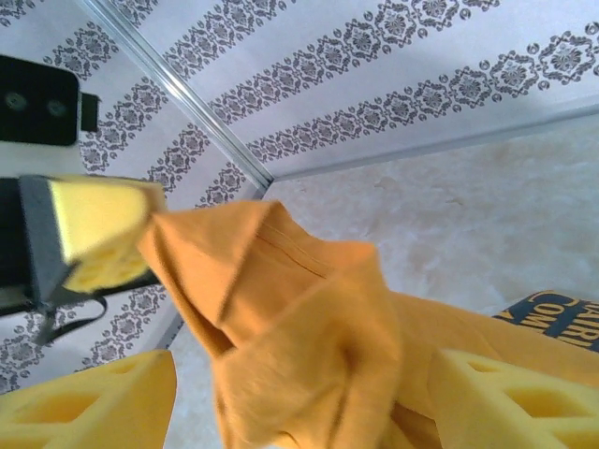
Prompt: In terms of depth, which comes first from the camera: the spot at pixel (12, 356) or the spot at pixel (194, 90)?
Response: The closer one is the spot at pixel (12, 356).

Prompt: the spot at pixel (284, 96) vs the spot at pixel (542, 114), which is further away
Response: That's the spot at pixel (284, 96).

Prompt: Is the spot at pixel (422, 287) nearer to the camera than the spot at pixel (153, 343), or the other way round?
Response: It's the spot at pixel (422, 287).

Prompt: In this picture, how far from the camera is the spot at pixel (133, 37)? No need to be exact.
Response: Depth: 76 centimeters.

Prompt: How far apart, point to point, are the spot at pixel (12, 356) and the spot at pixel (542, 114)? No need to be exact.
Response: The distance is about 94 centimeters.

Prompt: Distance of the spot at pixel (284, 96) relative to the spot at pixel (422, 287)? No need to be exact.
Response: Close to 47 centimeters.

